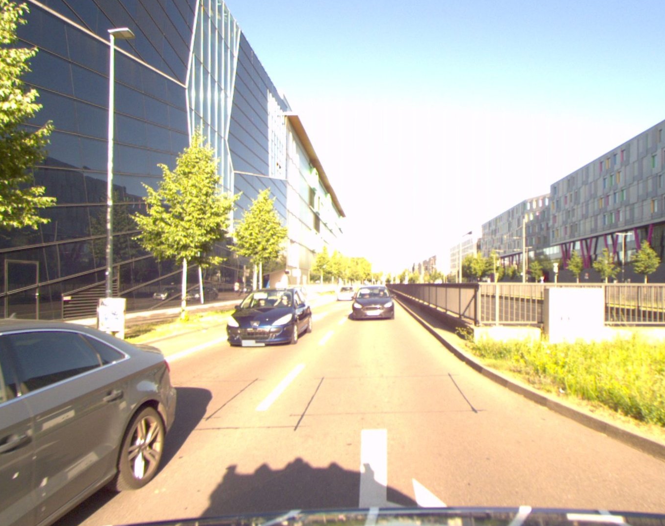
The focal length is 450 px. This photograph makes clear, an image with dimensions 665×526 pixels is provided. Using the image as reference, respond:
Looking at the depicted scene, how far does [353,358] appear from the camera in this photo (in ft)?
32.5

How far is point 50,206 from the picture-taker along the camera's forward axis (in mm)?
9302

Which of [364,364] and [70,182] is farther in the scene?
[70,182]

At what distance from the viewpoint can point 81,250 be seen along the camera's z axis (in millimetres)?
18801

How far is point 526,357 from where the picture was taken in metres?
7.95

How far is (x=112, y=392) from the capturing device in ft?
11.4

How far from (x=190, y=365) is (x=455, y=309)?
7481 mm

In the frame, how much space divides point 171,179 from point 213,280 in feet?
50.6

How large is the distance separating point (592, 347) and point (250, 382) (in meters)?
6.46

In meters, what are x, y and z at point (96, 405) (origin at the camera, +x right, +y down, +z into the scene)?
(-1.60, 0.99, 3.22)

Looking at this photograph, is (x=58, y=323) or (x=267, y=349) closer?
(x=267, y=349)

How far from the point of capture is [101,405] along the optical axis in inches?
127

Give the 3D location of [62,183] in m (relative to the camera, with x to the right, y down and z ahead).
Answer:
(-9.89, -2.89, 17.84)

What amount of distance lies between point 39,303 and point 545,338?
16437 mm

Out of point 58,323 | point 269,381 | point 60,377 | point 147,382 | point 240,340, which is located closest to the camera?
point 60,377

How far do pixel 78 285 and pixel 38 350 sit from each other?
56.8 feet

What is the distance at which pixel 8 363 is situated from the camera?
2842 mm

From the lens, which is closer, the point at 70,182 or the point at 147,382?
the point at 147,382

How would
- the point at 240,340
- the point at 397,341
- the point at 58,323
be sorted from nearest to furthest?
the point at 240,340, the point at 397,341, the point at 58,323

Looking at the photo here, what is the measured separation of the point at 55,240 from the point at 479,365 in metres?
16.0

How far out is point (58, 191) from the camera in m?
17.6

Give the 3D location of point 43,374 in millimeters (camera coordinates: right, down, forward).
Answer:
(-2062, 816, 3419)

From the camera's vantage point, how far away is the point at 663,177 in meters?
68.4
